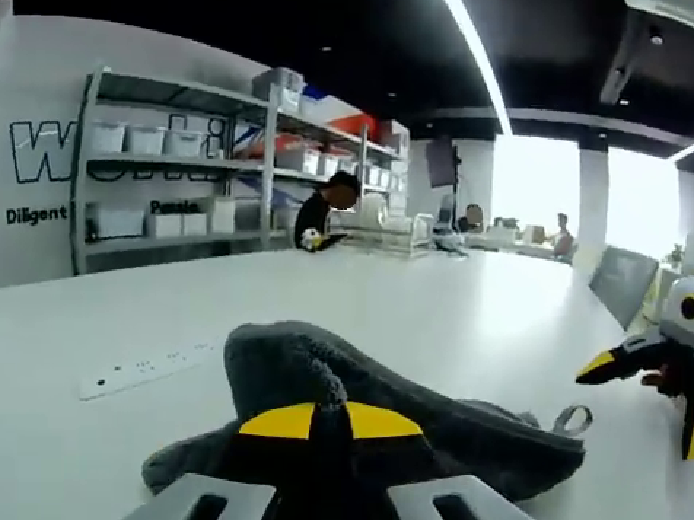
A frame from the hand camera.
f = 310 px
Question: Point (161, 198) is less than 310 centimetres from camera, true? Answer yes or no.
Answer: Yes

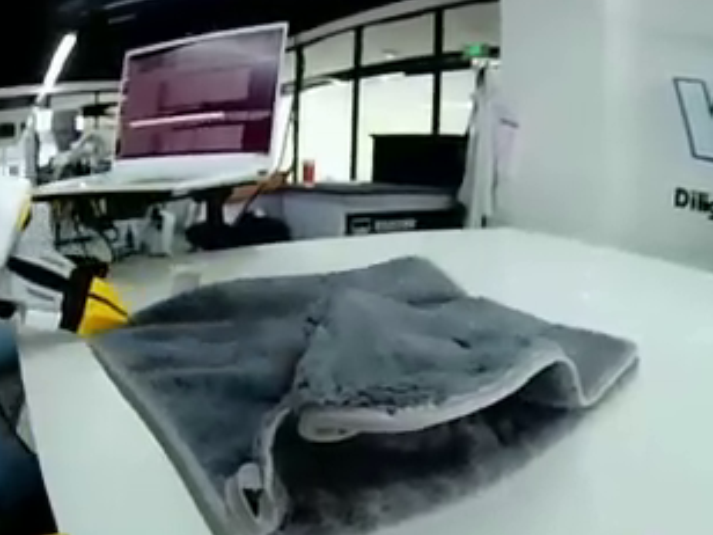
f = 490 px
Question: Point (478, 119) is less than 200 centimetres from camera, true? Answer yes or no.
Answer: No

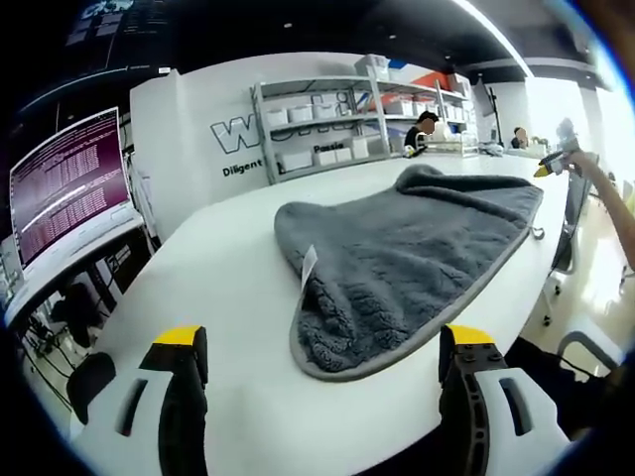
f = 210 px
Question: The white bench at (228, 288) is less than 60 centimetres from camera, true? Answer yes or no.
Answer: Yes

